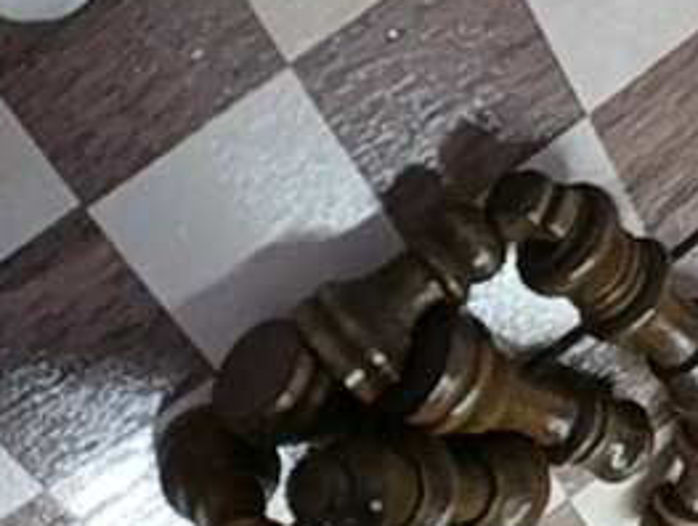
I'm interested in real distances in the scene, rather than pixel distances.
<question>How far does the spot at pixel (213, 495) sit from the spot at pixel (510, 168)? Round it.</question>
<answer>6 cm.</answer>
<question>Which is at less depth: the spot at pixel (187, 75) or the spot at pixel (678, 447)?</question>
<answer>The spot at pixel (187, 75).</answer>
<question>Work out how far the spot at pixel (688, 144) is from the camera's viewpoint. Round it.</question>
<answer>13 cm.</answer>
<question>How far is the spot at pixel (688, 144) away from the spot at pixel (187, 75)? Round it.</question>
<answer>7 cm.</answer>
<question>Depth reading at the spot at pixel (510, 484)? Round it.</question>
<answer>12 cm.</answer>
